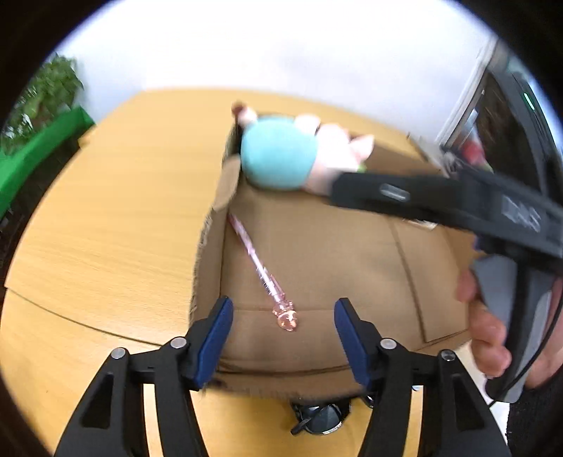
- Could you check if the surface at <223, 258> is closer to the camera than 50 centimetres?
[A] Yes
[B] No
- A
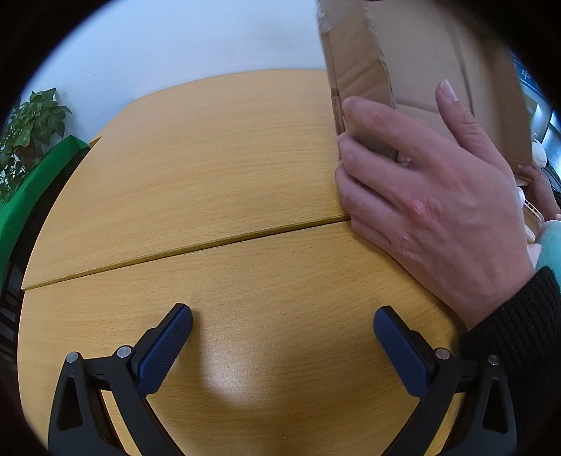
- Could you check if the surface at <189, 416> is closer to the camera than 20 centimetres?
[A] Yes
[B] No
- A
